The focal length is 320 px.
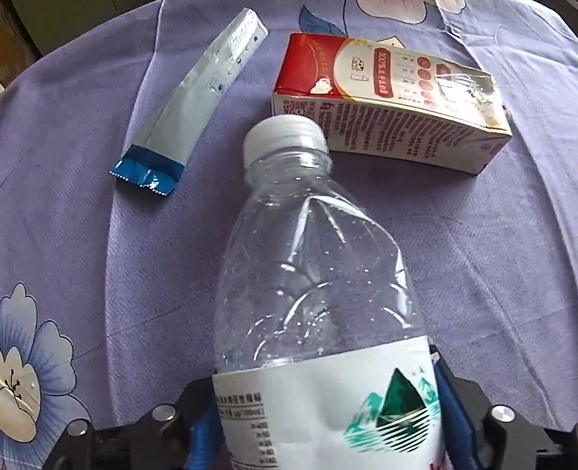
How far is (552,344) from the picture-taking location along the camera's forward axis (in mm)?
115

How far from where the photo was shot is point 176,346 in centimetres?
12.6

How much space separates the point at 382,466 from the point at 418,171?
13.8cm

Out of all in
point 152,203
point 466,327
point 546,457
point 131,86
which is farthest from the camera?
point 131,86

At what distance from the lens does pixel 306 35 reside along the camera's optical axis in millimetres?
141

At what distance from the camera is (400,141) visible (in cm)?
14.1

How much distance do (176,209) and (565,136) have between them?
0.27 metres

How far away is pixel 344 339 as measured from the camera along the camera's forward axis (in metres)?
0.07

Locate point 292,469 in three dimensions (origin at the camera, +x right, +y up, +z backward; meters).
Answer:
(-0.001, -0.055, -0.060)

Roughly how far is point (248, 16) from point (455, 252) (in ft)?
0.60

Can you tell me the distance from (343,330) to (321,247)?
0.077 ft

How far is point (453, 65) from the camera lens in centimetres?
13.9

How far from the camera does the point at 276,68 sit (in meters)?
0.18

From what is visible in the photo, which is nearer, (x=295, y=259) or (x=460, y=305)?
(x=295, y=259)

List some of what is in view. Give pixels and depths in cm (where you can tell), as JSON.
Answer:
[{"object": "purple flowered tabletop", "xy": [531, 255], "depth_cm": 13.4}, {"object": "clear Nongfu Spring bottle", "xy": [325, 347]}]

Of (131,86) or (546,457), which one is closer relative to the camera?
(546,457)

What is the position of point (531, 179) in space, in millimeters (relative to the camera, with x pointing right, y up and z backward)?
(146, 40, -152)

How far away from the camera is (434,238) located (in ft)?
0.46
